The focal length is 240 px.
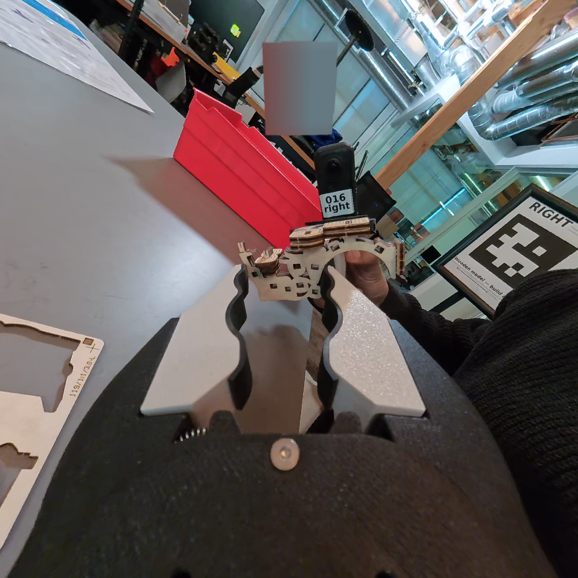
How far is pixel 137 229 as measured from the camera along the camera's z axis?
23.3 cm

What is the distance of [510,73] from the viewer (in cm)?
220.9

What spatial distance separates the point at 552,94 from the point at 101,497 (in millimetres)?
3629

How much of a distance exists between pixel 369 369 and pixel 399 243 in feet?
0.245

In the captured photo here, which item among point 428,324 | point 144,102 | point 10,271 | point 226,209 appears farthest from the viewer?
point 144,102

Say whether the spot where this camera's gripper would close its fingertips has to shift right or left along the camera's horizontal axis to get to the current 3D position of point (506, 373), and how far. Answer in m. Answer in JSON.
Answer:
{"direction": "right", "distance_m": 0.206}

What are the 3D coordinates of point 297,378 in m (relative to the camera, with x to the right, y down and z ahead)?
(0.009, 0.092, 0.249)

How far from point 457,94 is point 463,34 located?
1.412 m

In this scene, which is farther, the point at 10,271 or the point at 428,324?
the point at 428,324

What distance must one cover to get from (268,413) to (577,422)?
219 mm

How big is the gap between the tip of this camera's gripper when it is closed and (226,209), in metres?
0.297

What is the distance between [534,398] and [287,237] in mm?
351

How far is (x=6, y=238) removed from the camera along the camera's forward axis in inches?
5.97

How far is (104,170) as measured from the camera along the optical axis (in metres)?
0.257

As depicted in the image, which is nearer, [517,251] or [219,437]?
[219,437]

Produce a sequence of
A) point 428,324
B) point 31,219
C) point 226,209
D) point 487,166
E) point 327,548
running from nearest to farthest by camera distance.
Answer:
point 327,548 < point 31,219 < point 428,324 < point 226,209 < point 487,166

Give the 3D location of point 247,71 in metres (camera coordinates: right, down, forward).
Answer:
(-0.498, -2.632, 2.938)

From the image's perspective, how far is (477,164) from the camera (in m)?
4.125

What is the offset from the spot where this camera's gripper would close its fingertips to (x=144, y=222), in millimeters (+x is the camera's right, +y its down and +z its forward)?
(-147, -54, 94)

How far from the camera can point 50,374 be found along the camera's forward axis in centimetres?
12.4

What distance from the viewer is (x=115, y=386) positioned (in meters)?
0.067

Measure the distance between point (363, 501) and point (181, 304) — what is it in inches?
7.86

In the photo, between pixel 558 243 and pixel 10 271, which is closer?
pixel 10 271

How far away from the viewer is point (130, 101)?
424 millimetres

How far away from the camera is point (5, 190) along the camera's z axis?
0.561 feet

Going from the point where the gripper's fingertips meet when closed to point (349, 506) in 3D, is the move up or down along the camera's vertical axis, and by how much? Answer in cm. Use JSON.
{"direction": "down", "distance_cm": 5.3}

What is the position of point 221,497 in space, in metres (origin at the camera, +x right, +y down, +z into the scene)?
(-0.012, 0.038, 0.044)
